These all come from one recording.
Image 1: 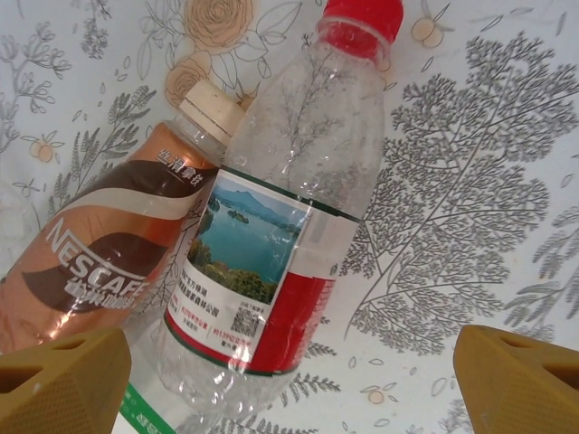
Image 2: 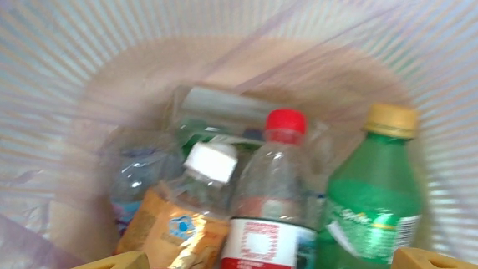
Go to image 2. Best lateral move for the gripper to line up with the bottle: right.
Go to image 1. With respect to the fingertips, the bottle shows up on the left side of the frame.
